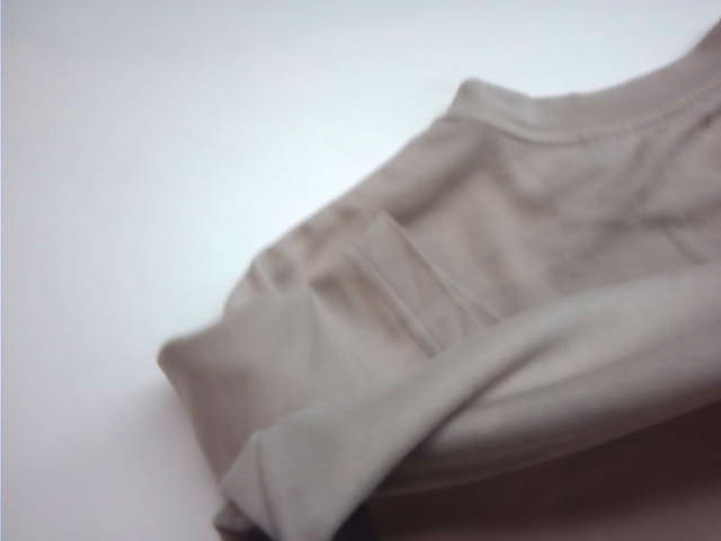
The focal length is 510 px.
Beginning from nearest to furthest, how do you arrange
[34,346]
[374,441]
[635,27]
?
[374,441] < [34,346] < [635,27]

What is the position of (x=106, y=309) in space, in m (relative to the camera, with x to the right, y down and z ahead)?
(-0.108, 0.015, 0.210)

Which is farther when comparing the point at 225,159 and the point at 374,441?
the point at 225,159

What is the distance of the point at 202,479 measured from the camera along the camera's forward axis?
0.193m

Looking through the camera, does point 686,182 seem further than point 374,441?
Yes

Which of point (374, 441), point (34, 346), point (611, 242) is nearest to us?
point (374, 441)

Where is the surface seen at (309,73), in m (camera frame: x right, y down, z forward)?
(-0.030, -0.098, 0.253)

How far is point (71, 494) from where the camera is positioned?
0.188m

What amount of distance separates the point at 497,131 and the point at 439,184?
0.041 m

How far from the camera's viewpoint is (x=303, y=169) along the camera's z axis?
237 millimetres

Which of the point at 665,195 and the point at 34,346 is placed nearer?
the point at 34,346

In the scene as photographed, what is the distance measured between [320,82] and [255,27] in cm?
4.6

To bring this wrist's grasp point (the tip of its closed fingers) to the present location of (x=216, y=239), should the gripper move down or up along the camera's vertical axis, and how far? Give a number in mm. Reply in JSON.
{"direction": "up", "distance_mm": 52}

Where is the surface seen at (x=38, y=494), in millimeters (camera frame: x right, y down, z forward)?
(-121, 81, 187)

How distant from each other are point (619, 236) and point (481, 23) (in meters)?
0.132

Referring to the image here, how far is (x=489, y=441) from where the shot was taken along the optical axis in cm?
18.3

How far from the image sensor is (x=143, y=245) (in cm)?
22.0

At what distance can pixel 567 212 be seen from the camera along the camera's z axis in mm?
238

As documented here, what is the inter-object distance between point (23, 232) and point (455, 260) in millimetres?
185

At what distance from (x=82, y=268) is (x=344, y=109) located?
0.448ft

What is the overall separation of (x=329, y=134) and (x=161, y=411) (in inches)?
5.58

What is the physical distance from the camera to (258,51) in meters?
0.255

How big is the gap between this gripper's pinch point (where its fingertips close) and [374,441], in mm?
69

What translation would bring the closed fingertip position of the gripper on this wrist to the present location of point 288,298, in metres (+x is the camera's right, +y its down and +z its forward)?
(-0.024, -0.027, 0.114)

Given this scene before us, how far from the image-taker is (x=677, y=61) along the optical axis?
26.9cm

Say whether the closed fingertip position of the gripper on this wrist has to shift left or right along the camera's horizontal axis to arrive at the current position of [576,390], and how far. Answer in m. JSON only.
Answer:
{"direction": "right", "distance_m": 0.087}

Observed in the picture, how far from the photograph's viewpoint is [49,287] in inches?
8.28
